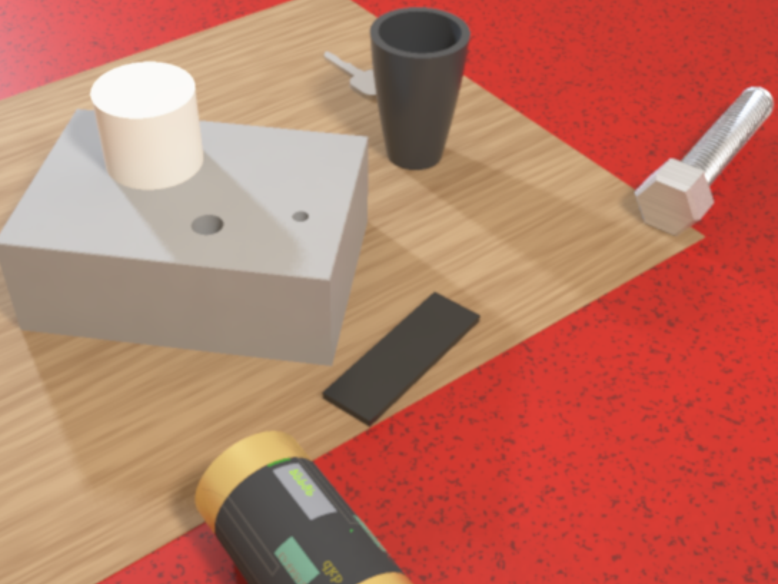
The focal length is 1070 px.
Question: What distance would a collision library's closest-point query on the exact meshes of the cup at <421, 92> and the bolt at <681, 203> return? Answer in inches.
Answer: 4.1

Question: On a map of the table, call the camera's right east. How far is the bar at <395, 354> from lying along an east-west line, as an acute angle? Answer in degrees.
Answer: 52

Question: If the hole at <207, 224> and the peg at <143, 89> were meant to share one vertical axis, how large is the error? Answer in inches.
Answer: 2.2

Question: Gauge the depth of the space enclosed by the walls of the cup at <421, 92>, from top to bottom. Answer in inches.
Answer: 2.8

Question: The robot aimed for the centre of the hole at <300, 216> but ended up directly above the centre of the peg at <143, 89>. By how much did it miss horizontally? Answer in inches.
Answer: 3.2

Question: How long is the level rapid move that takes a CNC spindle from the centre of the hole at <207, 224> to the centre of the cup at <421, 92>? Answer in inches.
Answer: 6.3

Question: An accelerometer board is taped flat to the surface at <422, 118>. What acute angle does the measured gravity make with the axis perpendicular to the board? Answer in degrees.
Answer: 82

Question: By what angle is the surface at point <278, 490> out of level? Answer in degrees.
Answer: 4

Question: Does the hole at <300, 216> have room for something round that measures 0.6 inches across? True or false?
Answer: false

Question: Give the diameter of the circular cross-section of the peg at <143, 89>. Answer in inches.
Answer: 1.8

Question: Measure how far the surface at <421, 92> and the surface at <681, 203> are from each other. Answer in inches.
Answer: 5.6

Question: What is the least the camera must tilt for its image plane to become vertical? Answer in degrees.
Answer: 42

